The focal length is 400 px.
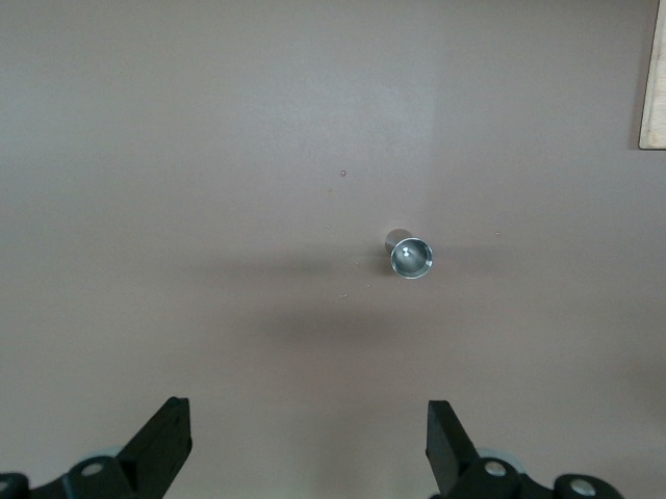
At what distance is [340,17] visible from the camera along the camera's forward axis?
1.684 feet

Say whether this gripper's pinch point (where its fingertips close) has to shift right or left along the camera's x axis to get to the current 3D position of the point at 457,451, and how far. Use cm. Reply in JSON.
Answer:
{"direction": "right", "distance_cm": 4.6}

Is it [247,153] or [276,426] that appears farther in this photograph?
[276,426]

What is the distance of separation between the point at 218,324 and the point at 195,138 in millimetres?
268

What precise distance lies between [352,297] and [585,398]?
0.40 metres

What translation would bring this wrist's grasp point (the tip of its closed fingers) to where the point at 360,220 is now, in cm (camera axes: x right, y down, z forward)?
(4.4, -10.8, 40.2)

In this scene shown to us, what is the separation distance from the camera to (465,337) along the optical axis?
60.1cm

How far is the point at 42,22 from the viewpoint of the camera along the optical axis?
51.6cm

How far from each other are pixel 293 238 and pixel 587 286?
432 mm

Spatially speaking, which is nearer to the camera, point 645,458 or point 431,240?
point 431,240

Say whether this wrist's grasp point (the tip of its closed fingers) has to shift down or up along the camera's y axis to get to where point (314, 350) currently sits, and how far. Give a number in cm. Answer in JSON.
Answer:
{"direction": "down", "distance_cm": 8.4}

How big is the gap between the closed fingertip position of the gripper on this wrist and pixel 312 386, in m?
0.47

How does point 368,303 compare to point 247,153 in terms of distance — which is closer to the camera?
point 247,153

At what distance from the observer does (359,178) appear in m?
0.56

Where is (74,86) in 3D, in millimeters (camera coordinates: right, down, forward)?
(-349, -223, 532)

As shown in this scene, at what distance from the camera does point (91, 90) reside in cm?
53.2

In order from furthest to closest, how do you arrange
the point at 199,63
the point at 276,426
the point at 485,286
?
the point at 276,426
the point at 485,286
the point at 199,63

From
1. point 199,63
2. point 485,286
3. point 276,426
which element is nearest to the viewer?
point 199,63

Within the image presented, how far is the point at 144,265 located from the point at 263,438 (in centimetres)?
32.4

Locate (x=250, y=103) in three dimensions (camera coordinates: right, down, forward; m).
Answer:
(-0.115, -0.201, 0.536)

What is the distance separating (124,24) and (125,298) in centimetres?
37.2

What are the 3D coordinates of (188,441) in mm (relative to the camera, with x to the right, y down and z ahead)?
(-68, 87, 185)

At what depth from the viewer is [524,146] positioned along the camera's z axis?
0.55 metres

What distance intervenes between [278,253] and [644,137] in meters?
0.52

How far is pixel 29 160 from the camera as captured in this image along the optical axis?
55.1 centimetres

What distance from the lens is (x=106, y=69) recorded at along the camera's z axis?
527 millimetres

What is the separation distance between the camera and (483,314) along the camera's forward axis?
1.949 ft
